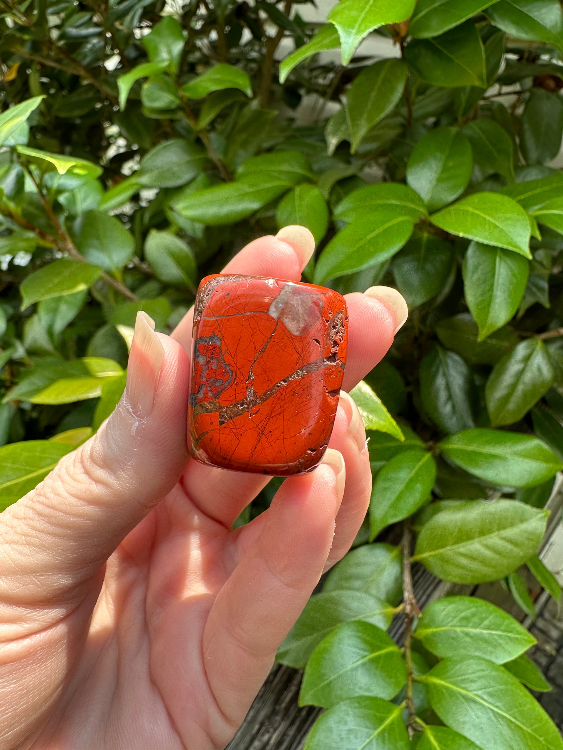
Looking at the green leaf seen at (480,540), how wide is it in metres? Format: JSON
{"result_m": 0.040}
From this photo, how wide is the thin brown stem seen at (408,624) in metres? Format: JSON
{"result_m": 0.003}
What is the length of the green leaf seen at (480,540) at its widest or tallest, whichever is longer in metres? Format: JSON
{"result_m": 0.067}
